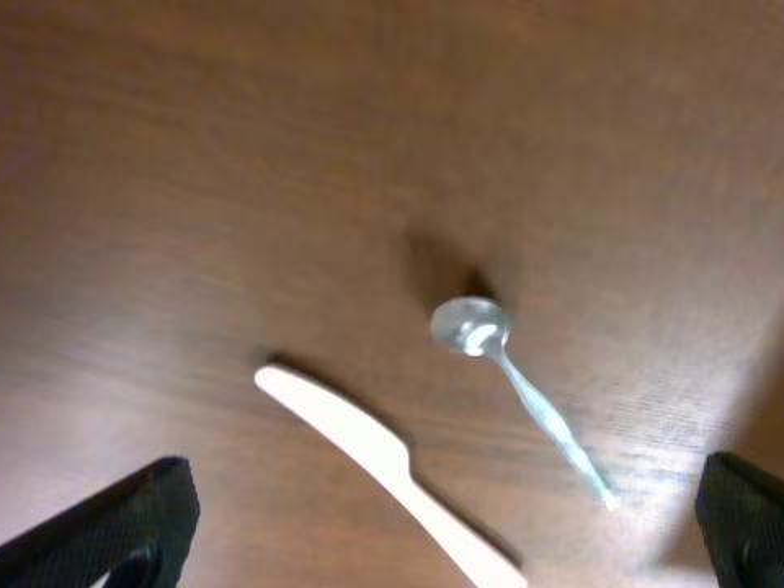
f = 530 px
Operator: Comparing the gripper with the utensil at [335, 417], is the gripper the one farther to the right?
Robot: Yes
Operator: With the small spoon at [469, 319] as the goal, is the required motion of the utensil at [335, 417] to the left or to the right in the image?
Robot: Right
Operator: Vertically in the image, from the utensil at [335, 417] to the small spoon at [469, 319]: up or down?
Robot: Up
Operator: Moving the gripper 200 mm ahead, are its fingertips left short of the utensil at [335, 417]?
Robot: No
